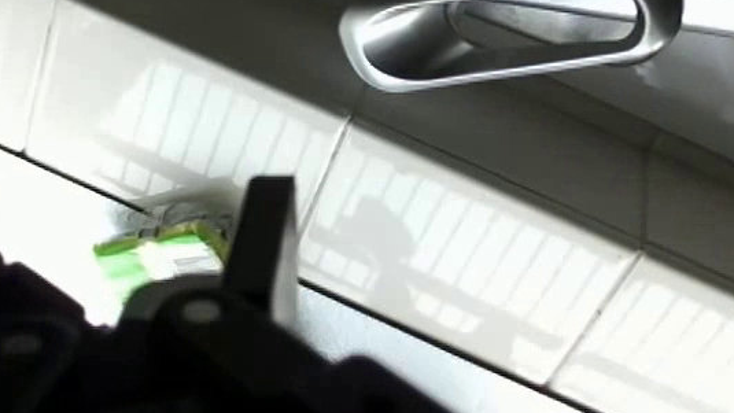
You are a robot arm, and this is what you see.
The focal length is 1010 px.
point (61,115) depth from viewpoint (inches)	19
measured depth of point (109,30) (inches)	17
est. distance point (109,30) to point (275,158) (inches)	4
